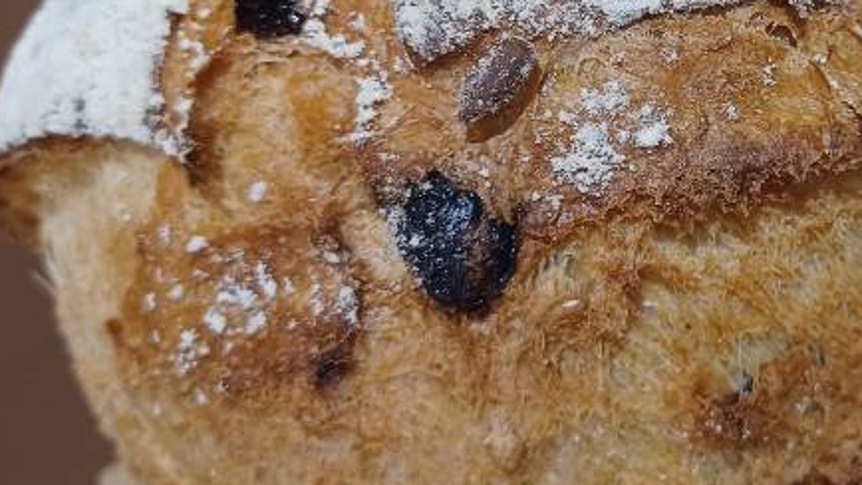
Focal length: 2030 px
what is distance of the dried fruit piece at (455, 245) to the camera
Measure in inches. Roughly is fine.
11 inches

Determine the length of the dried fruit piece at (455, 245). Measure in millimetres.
19 millimetres

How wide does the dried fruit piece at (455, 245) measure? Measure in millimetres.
13 millimetres

